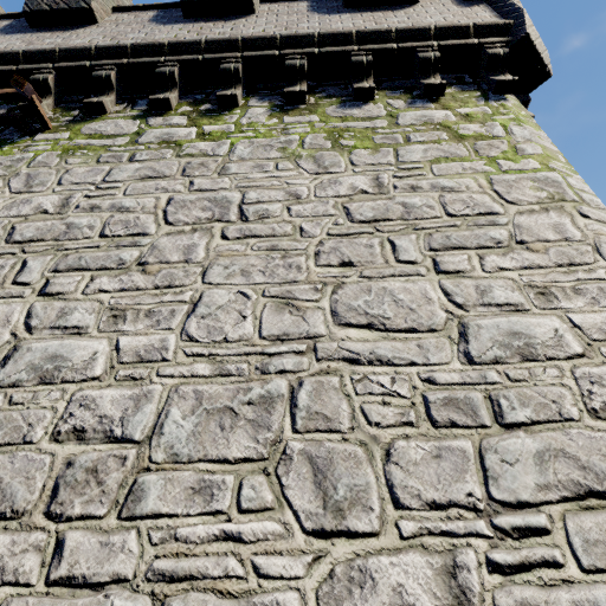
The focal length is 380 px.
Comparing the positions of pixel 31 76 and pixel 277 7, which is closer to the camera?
pixel 31 76

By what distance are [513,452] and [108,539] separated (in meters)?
2.40

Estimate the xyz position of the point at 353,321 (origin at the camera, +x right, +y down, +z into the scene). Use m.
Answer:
(0.40, 0.15, 2.98)

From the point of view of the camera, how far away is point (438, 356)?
2.73 m

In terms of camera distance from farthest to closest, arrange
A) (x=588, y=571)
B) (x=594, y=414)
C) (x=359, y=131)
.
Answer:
(x=359, y=131)
(x=594, y=414)
(x=588, y=571)

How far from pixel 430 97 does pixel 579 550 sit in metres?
5.56

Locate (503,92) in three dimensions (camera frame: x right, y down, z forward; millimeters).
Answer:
(2882, -3014, 5420)

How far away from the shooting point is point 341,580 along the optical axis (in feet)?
6.33

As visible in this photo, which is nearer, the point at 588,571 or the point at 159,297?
the point at 588,571

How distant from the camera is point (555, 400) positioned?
2470 millimetres

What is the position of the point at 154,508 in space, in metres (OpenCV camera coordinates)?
(-0.86, 1.19, 2.20)

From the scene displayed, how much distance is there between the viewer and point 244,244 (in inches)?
144

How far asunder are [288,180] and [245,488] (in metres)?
3.24

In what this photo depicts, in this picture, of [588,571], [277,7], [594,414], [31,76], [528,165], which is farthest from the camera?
[277,7]

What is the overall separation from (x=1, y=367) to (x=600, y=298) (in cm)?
468

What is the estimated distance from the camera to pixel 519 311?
2.95 meters

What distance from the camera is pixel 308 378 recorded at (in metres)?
2.69

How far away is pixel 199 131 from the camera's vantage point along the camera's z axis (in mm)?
5210

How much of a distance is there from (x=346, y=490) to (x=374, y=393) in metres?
0.65

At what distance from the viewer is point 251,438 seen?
2.43 m

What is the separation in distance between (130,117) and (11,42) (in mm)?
3467

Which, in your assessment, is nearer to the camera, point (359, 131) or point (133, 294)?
point (133, 294)

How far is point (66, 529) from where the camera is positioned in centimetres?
216
